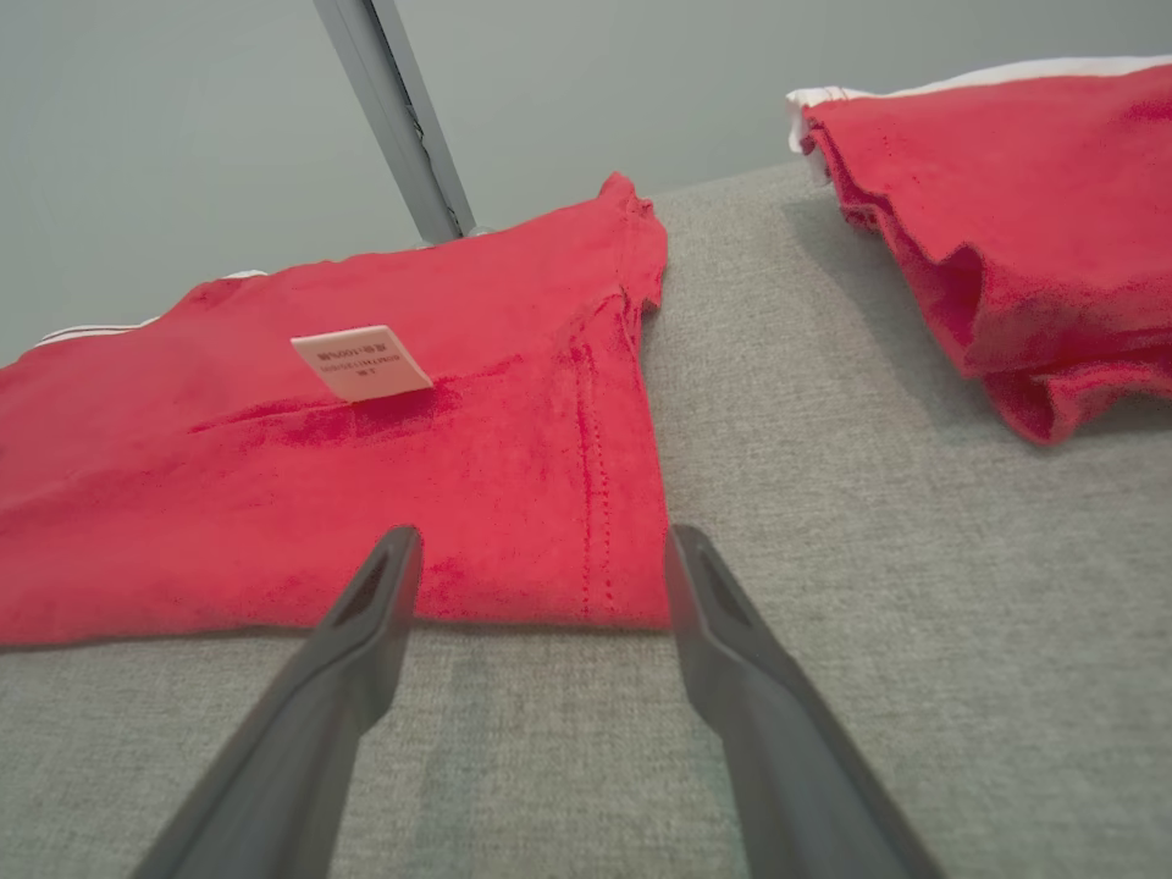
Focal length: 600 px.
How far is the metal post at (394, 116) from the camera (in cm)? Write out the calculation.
Actual span ≈ 6.3 cm
Opposite edges: (371, 125), (431, 102)
Span in pixels = √((431 - 371)² + (125 - 102)²) = 64 px
Distance = focal length × actual span / span in pixels = 600 × 6.3 / 64 = 59.1 cm
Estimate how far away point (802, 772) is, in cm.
6.2
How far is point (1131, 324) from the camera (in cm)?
10.1
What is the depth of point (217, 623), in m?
0.150
